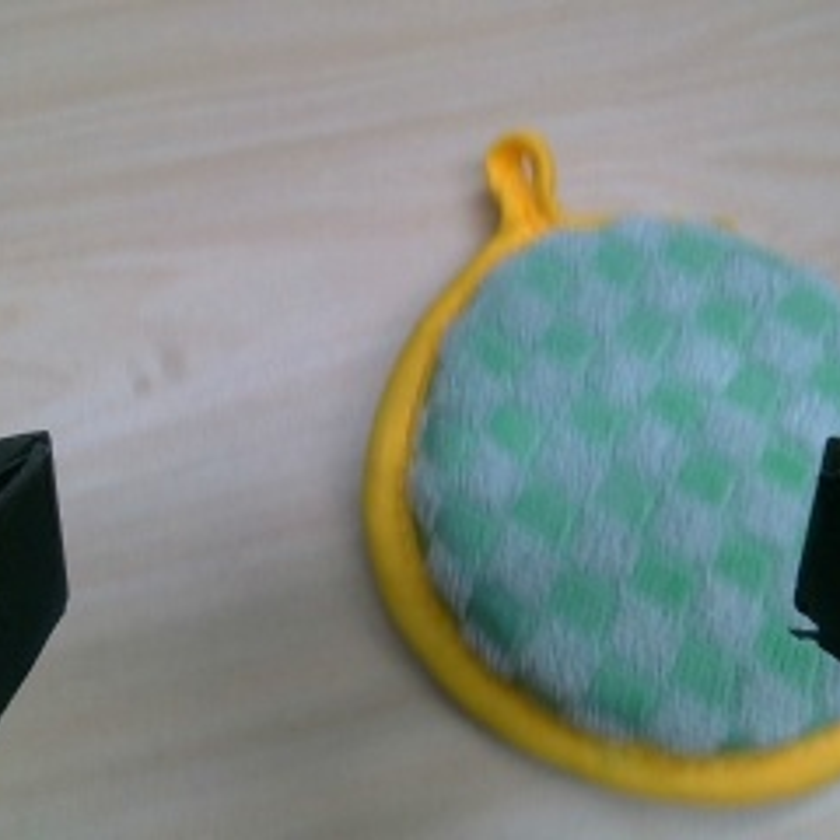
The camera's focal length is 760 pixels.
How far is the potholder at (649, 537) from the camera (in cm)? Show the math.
True span: about 11.4 cm
Edge pixels: (552, 762), (773, 255)
Span in pixels = sqrt((773 - 552)^2 + (762 - 255)^2) = 553 px
Depth = focal length * true span / span in pixels = 760 * 11.4 / 553 = 15.7 cm
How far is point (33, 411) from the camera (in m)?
0.18
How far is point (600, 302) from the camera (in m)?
0.16
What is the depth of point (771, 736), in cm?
13.3
